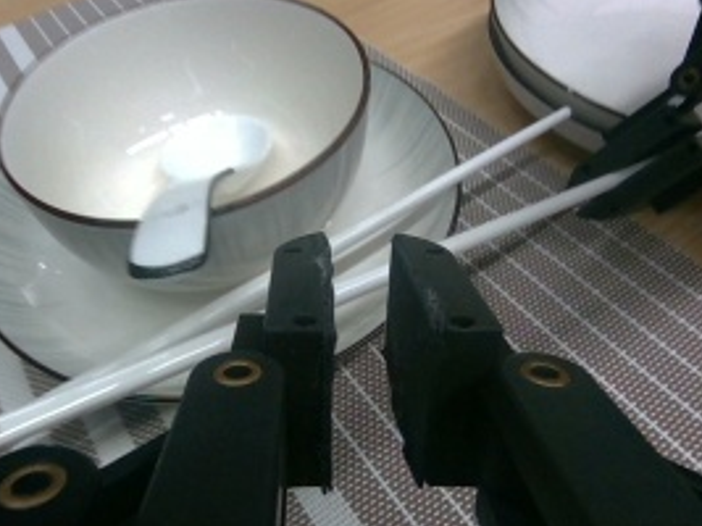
Query: Depth estimate for point (253,27), please.
a: 0.032 metres
b: 0.112 metres
c: 0.209 metres
d: 0.060 metres
Result: c: 0.209 metres
Query: If I drew a straight line from point (406,209) to point (148,64), how long would it be?
a: 0.275 metres
b: 0.175 metres
c: 0.112 metres
d: 0.071 metres
Result: c: 0.112 metres
Query: For this image, is point (613,343) less than 0.3 metres away from the camera?
a: Yes
b: No
Result: a: Yes
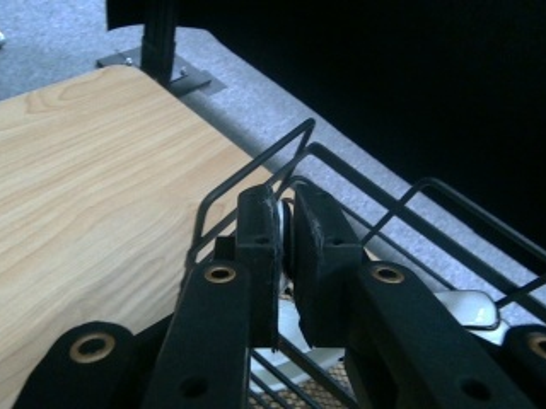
Query: Depth estimate for point (396,155), please.
a: 0.669 metres
b: 3.192 metres
c: 1.127 metres
d: 1.897 metres
Result: c: 1.127 metres
Query: If I drew a straight line from point (302,118) to point (256,220), how long would it be?
a: 2.270 metres
b: 1.428 metres
c: 0.898 metres
d: 3.610 metres
Result: b: 1.428 metres
Query: For this image, is point (180,53) less than 3.4 metres away from the camera?
a: No
b: Yes
Result: b: Yes
